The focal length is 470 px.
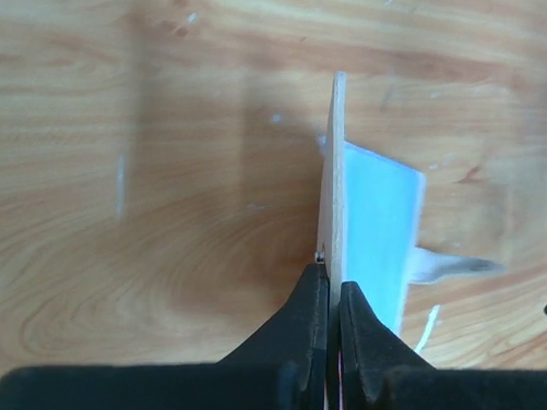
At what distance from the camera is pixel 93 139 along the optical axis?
17.5 centimetres

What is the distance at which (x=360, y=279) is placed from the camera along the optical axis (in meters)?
0.232

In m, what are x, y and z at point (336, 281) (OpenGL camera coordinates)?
(0.017, -0.021, -0.126)

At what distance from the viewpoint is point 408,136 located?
253 mm

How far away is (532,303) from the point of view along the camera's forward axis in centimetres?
34.0

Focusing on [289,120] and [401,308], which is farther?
[401,308]

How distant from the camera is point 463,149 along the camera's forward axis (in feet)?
0.911

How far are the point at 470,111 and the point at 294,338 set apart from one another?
0.771 feet

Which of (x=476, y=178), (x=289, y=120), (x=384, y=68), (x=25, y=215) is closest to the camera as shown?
(x=25, y=215)

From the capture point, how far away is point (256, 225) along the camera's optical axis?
0.692 feet

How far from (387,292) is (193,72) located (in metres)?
0.143

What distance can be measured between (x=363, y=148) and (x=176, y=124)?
9.5 centimetres

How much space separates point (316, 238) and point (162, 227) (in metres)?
0.074

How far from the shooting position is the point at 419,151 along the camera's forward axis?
25.8 cm

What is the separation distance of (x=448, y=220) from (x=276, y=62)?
0.144 m

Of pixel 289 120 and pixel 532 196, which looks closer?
pixel 289 120

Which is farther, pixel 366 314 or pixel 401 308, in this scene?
pixel 401 308

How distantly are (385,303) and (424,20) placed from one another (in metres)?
0.154

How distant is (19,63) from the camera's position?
162 mm

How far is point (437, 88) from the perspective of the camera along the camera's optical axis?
0.261m

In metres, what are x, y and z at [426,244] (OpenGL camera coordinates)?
(0.091, -0.023, -0.269)

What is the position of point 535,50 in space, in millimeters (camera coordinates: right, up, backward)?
(180, 107, -306)

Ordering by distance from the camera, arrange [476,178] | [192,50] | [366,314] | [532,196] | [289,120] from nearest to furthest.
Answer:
[366,314]
[192,50]
[289,120]
[476,178]
[532,196]
